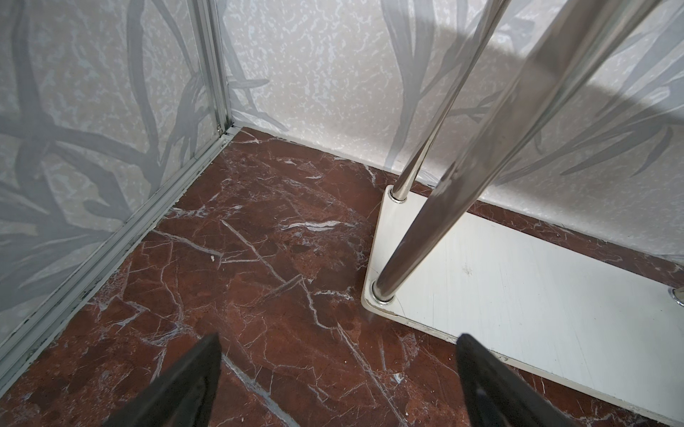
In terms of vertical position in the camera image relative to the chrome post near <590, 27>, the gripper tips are further down.
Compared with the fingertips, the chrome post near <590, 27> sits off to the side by 0.090m right.
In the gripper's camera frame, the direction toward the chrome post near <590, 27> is up.
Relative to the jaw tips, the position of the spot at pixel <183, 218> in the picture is higher.
